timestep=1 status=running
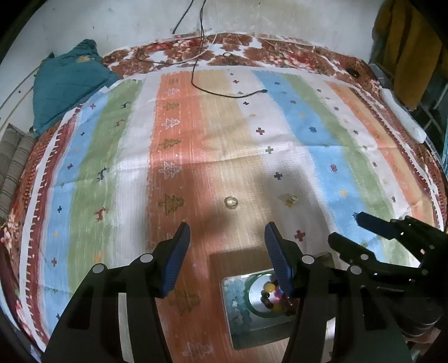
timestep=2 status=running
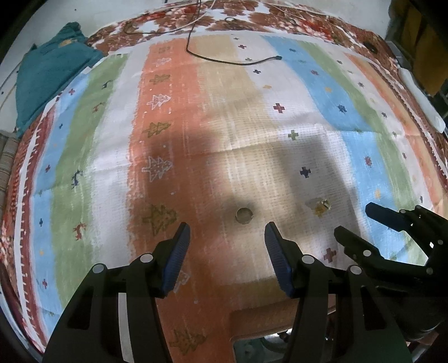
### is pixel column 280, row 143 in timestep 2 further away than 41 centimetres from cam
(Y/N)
N

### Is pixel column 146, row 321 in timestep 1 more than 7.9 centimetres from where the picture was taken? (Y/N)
N

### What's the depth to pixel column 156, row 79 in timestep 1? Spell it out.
forty-five centimetres

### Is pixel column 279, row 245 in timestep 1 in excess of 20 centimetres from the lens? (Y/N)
N

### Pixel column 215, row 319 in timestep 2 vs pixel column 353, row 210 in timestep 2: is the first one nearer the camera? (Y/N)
Y

